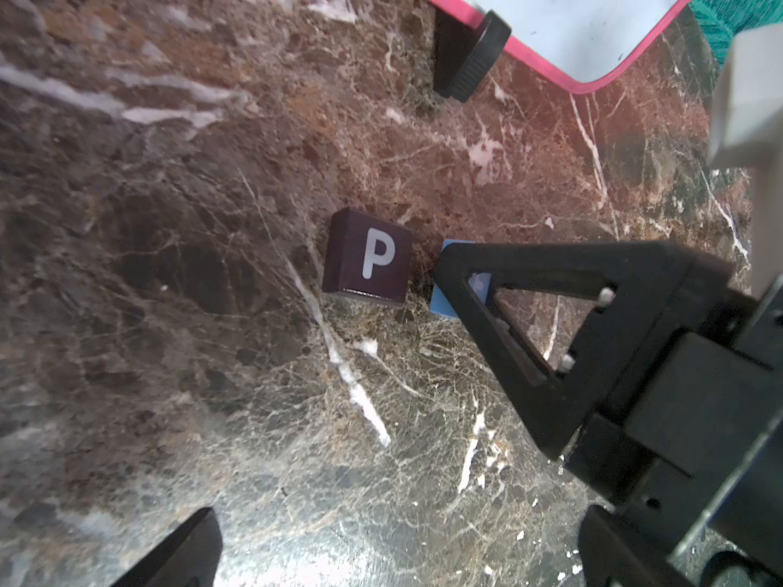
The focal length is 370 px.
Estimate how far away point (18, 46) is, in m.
0.093
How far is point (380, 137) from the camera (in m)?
0.155
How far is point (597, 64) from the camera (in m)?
0.194
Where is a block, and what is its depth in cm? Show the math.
Position in the image: (369, 244)
Endpoints: (327, 250), (409, 262)
Size in the image = √((409 - 327)² + (262 - 250)²) = 83 px
Physical size ≈ 3.2 cm
Distance = focal length · physical size / size in the image = 370 · 3.2 / 83 = 14.3 cm
